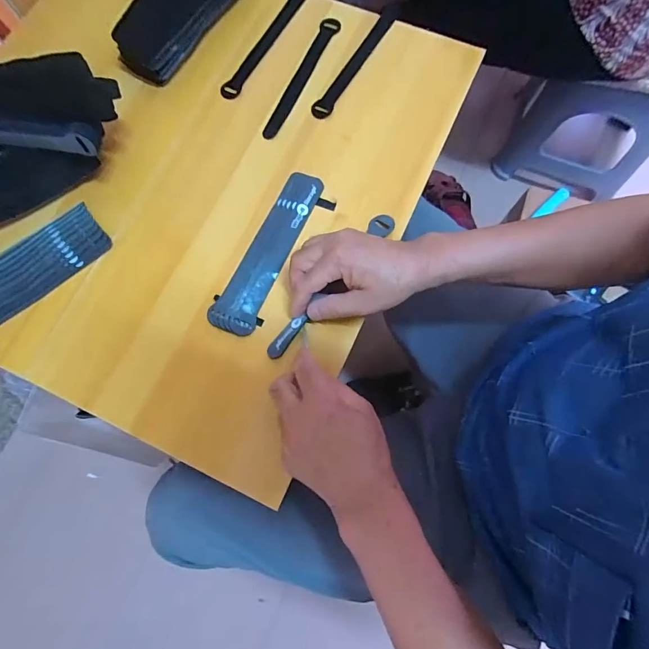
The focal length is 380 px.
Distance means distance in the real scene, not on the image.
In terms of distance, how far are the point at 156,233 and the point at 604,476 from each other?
0.461 meters

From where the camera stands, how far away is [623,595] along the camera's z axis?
0.651ft

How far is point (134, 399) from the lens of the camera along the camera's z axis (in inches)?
14.81

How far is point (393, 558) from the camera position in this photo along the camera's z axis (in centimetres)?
29.3

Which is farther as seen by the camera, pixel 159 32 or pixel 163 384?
pixel 159 32

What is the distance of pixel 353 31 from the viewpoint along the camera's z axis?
505 millimetres

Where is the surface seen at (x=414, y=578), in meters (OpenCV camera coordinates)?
(0.067, 0.190, 0.287)

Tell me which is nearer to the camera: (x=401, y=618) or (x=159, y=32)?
(x=401, y=618)

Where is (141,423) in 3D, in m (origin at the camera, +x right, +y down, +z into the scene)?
(-0.176, 0.096, 0.370)

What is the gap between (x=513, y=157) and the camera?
3.118ft

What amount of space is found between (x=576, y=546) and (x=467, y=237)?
25.6 cm

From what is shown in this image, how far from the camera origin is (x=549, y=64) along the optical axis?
2.486ft

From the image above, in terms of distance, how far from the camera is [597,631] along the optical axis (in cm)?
20.3

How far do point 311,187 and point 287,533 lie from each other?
37.1 cm

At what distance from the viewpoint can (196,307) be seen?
410 millimetres

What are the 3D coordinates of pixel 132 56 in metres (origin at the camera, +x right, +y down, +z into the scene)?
(-0.236, -0.330, 0.472)

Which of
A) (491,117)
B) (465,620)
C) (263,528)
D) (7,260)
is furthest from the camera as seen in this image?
(491,117)

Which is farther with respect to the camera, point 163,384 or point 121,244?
point 121,244

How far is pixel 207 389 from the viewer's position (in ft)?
1.294

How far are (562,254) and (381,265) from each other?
0.535ft

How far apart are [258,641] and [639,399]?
3.375 feet

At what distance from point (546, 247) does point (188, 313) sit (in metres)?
0.354

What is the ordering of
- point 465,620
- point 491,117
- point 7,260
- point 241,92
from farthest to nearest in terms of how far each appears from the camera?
point 491,117
point 241,92
point 7,260
point 465,620
